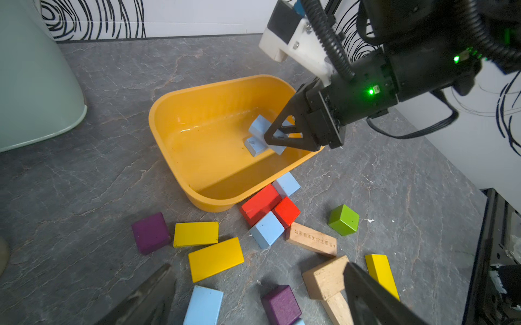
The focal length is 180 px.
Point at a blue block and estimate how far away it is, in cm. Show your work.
Position in the image: (203, 310)
Edge pixels: (189, 304), (219, 312)
Size in the image = √((219 - 189)² + (312 - 304)²) = 31 px
Physical size ≈ 2.9 cm
Distance = focal length · physical size / size in the image = 180 · 2.9 / 31 = 16.8 cm
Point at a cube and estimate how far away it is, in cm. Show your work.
Position in the image: (344, 219)
Edge pixels: (337, 231), (351, 210)
Size in the image = √((351 - 337)² + (231 - 210)²) = 25 px
Physical size ≈ 3.9 cm
Distance = focal length · physical size / size in the image = 180 · 3.9 / 25 = 28.1 cm
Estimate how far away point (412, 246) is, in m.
0.330
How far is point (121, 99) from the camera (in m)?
0.286
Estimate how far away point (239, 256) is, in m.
0.219
